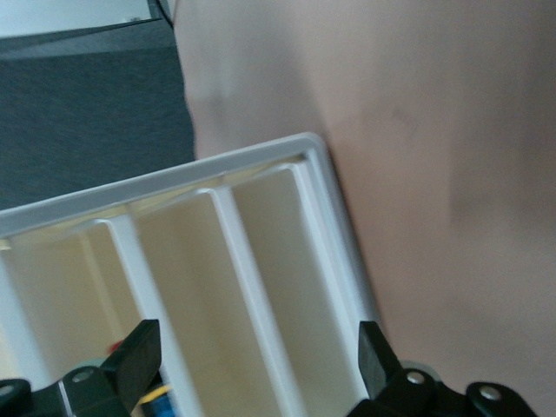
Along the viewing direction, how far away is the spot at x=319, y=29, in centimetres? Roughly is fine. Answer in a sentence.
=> The spot at x=319, y=29 lies at roughly 24 centimetres from the camera.
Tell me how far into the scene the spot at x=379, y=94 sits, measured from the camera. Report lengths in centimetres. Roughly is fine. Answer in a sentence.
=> The estimated depth of the spot at x=379, y=94 from the camera is 20 centimetres.
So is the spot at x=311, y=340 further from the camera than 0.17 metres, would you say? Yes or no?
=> Yes
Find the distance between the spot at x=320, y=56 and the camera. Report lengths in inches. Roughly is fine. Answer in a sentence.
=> Along the camera's viewing axis, the spot at x=320, y=56 is 10 inches out.
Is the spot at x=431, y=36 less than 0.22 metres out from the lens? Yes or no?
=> Yes
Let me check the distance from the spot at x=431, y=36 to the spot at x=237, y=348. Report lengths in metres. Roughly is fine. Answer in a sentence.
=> From the spot at x=431, y=36 to the spot at x=237, y=348 it is 0.22 metres.
